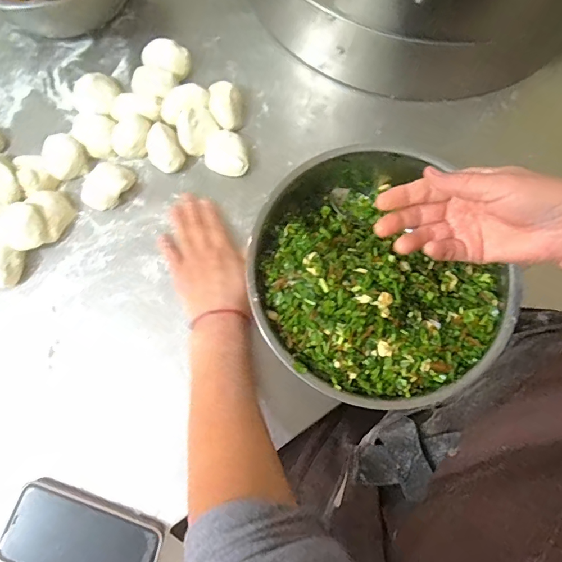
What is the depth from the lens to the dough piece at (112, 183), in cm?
49.0
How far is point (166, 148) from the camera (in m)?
0.493
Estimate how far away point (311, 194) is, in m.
0.383
